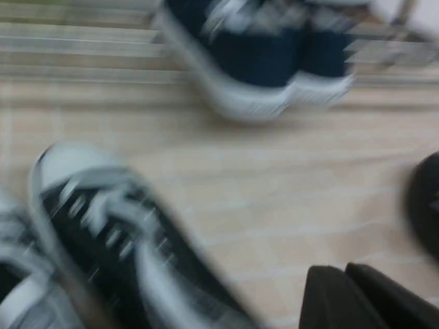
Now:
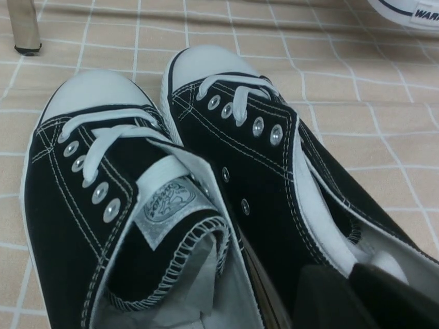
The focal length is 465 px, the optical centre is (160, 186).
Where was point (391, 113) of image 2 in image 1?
[244, 184]
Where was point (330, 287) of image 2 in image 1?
on the gripper
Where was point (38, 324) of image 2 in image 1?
out of view
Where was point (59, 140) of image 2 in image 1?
out of view
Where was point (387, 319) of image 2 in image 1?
on the gripper
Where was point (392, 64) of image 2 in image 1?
[244, 135]
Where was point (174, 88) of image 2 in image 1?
[40, 192]
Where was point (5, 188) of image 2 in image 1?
out of view
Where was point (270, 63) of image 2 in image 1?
[139, 142]
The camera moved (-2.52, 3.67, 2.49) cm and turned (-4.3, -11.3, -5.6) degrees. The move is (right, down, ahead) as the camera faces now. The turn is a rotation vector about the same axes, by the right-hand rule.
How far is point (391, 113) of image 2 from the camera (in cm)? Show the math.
Same point in image 1: (244, 184)
Lens distortion: small
Without the rotation = (244, 184) rotated by (4.3, 11.3, 5.6) degrees = (345, 161)
Parallax in y = 161 − 113 = 48 px
Pixels from centre = 161 − 186 = -25 px
Depth = (focal length × move down − pixels from centre × move ahead) / parallax = (465 × 3.67 − (-25) × 2.49) / 48 = (1706.55 − (-62.25)) / 48 = 1768.8 / 48 = 36.9 cm
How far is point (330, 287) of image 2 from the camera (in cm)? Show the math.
Same point in image 1: it moves with the camera, so can't triangulate
Depth ≈ 10.3 cm
